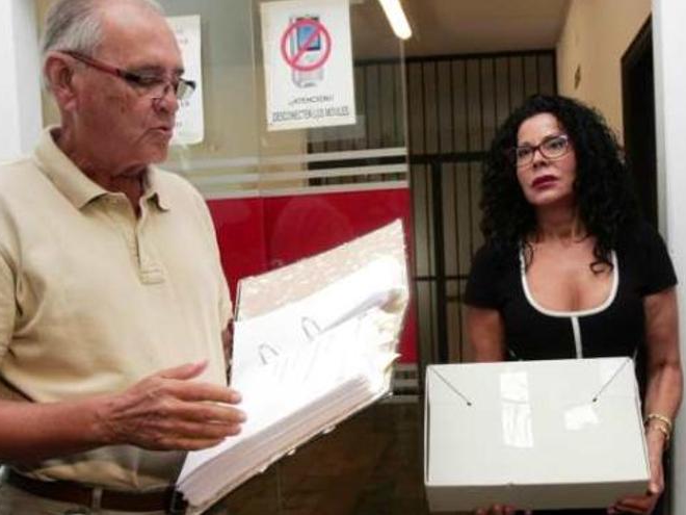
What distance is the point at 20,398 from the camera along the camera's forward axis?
3.98ft

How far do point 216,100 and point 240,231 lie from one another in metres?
0.40

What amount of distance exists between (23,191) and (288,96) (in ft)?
4.87

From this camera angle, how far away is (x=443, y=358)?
6911mm

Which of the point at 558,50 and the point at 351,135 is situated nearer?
the point at 351,135

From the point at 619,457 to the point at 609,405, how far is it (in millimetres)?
115

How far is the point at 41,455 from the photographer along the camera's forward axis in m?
1.12

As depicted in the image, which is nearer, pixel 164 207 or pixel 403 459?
pixel 164 207

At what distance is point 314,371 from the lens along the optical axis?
1132mm

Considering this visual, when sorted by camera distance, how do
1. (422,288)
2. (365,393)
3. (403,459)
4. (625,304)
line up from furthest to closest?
(422,288), (403,459), (625,304), (365,393)

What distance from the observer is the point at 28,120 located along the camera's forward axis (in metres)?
2.36

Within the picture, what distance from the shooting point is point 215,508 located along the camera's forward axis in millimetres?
1430

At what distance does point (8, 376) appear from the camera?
1.20 metres

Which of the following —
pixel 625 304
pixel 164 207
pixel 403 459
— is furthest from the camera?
pixel 403 459

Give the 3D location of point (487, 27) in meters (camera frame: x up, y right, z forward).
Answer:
(1.70, 1.07, 6.68)

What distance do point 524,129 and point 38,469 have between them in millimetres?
1294

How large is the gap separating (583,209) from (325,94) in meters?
0.93

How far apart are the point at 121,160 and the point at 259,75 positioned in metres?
1.45

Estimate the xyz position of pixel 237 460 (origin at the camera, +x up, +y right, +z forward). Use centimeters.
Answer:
(-25, -13, 111)

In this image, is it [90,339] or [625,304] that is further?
[625,304]

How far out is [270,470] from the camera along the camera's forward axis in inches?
117

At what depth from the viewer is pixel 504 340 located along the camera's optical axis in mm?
1932

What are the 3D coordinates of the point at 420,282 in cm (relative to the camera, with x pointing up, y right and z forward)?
(-20, 62, 719)
